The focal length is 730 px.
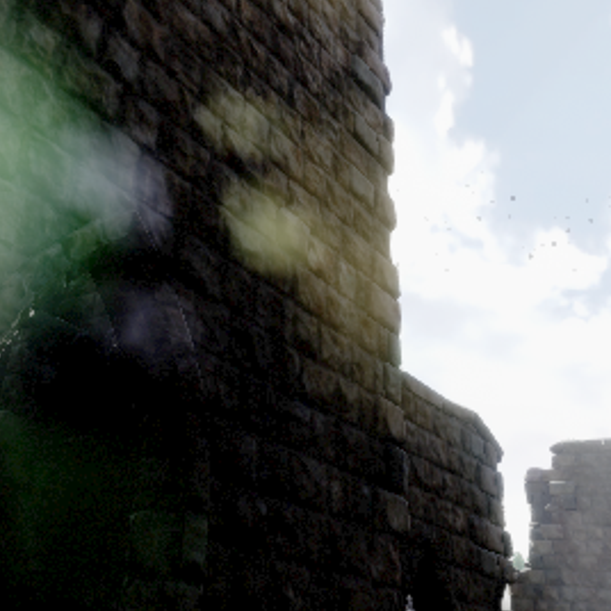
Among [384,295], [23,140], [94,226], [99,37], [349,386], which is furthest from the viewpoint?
[384,295]

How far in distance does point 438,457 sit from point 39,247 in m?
8.29

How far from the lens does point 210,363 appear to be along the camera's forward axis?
5.42 metres

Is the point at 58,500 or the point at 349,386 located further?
the point at 58,500

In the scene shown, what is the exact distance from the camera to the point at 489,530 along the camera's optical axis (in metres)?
12.2

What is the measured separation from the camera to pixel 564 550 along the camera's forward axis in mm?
24312

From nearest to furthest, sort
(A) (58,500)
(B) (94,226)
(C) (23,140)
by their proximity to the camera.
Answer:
(C) (23,140)
(B) (94,226)
(A) (58,500)

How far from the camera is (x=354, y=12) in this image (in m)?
9.23

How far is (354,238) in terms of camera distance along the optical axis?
25.8 feet

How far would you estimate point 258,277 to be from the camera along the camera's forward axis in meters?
6.17

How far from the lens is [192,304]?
5355 mm

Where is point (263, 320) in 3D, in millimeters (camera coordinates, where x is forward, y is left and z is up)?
(6106, 367, -100)

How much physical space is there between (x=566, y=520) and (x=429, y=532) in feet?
51.3

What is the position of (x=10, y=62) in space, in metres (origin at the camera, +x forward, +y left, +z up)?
(4.22, 1.85, 1.52)

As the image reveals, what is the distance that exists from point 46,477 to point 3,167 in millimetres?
6025

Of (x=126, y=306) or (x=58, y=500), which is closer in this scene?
(x=126, y=306)

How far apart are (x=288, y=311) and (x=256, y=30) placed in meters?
2.82

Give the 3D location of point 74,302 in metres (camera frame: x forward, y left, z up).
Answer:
(10.98, 3.58, 0.06)

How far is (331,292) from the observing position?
23.6 ft

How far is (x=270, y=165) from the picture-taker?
6.68 metres

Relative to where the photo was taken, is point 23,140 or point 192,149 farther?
point 192,149

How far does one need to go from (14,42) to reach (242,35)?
2.90 metres

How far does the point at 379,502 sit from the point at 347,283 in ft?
6.73
